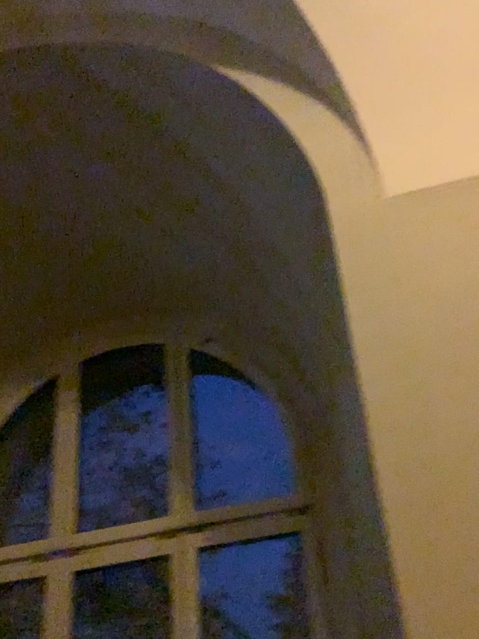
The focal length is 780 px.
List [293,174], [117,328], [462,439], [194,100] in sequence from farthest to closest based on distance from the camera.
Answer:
1. [117,328]
2. [194,100]
3. [293,174]
4. [462,439]

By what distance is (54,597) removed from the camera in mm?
3142

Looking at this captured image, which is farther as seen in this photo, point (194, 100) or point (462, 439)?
point (194, 100)

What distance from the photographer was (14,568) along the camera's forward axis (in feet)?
10.7

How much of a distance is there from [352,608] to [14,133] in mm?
2177

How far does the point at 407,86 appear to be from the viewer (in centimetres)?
214

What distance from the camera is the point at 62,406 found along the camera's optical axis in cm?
361

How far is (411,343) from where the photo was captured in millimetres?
1784

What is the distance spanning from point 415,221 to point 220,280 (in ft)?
4.83

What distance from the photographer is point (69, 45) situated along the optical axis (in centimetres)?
284

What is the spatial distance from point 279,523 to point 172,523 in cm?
44

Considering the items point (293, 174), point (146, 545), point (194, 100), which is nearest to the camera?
point (293, 174)

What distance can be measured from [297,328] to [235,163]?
667 mm

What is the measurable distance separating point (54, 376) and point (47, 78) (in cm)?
145

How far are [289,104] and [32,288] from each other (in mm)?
1813

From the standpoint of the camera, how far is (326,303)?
2.31 m

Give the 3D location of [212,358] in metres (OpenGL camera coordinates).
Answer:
(-0.13, -0.19, -3.74)

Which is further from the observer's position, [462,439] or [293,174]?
[293,174]

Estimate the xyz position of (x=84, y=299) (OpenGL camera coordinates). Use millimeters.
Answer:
(-731, 93, -3731)

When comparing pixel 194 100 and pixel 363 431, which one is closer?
pixel 363 431

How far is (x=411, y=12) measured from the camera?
2180 millimetres

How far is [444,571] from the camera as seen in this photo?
1.49 metres

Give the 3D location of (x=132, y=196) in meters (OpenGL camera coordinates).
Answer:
(-0.43, 0.50, -3.21)
